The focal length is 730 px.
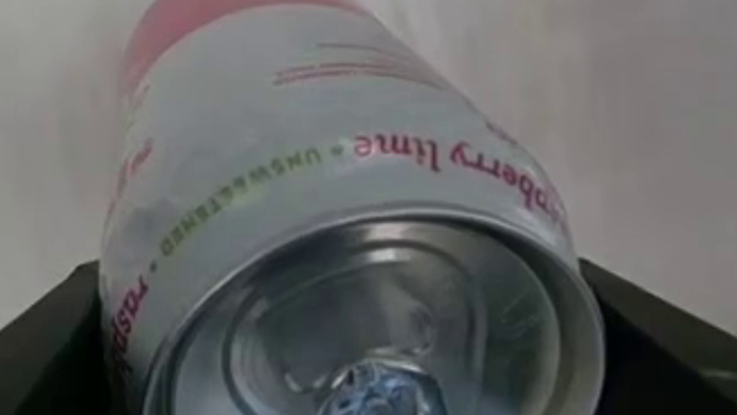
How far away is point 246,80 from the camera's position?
0.316 ft

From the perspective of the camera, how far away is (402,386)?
0.086 m

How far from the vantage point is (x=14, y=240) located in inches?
7.42

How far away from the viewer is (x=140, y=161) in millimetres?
95

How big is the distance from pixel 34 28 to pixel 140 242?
4.85 inches

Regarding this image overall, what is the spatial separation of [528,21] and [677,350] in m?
0.140

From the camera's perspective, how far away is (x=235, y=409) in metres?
0.084

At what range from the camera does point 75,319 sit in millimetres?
84

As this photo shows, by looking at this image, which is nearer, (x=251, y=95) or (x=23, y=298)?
(x=251, y=95)

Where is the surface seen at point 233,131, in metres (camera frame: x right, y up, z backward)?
(-0.016, 0.009, -0.087)

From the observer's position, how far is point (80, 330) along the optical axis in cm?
8.2

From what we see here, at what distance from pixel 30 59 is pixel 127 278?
4.87 inches

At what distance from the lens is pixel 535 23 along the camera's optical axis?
0.209m

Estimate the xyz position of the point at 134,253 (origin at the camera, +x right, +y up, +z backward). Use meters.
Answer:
(-0.027, -0.005, -0.082)

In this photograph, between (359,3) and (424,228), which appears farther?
(359,3)

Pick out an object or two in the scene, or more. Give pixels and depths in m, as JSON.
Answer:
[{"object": "pink-and-white can", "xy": [348, 346], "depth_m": 0.084}]

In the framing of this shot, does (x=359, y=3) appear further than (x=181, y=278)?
Yes

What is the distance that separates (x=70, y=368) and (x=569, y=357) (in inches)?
2.30
